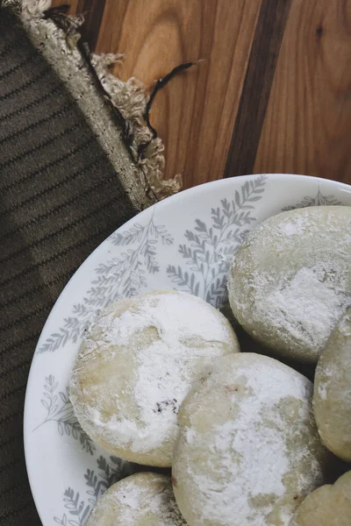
Query: Distance of the pale round cookie at pixel (146, 370) from the lens? Reply in plain English.
Result: 313 millimeters.
Query: Distance of the surface at (96, 277) from the lens? Reply in plain English.
Result: 348 millimeters.
Query: Distance of the surface at (263, 370) from the lens? Reply in plain English.
Result: 296 millimeters.
Query: Distance of the surface at (319, 121) from the lens? Reply in plain English.
Result: 356 millimeters.
Query: Distance of the surface at (331, 309) from the lens? Reply in plain English.
Result: 306 millimeters.
